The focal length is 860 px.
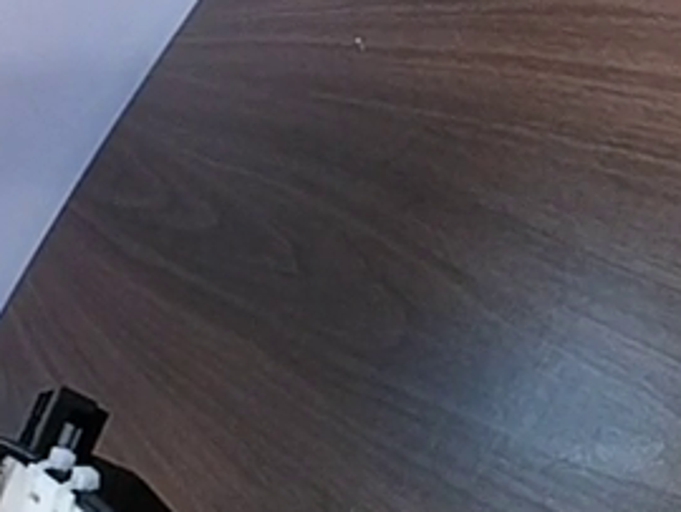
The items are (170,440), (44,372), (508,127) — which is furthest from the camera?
(44,372)

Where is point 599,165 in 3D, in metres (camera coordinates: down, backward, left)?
(-0.037, -0.335, -0.105)

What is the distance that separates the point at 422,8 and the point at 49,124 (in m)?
0.40

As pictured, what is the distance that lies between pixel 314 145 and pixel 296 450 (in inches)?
7.32

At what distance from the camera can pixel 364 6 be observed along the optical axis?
20.71 inches

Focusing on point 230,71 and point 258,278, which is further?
point 230,71

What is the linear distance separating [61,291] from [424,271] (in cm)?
35.4

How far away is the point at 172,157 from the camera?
0.61m

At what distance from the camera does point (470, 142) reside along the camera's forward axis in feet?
1.30

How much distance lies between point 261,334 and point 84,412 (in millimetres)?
184

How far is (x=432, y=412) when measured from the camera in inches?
13.09

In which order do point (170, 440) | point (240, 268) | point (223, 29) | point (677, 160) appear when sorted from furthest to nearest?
point (223, 29) → point (240, 268) → point (170, 440) → point (677, 160)

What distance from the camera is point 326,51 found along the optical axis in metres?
0.53

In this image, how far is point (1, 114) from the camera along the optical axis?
0.71m

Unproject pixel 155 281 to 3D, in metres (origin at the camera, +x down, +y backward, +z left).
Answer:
(0.016, -0.532, 0.117)

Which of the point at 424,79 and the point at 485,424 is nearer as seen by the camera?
the point at 485,424

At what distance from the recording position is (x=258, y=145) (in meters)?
0.53

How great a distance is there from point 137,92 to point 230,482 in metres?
0.43

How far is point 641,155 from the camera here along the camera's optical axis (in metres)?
0.32

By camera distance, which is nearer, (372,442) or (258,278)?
(372,442)

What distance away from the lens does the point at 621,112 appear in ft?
1.12

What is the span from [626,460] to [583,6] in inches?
8.79

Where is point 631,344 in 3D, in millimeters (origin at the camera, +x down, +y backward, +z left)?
(31, -286, -101)
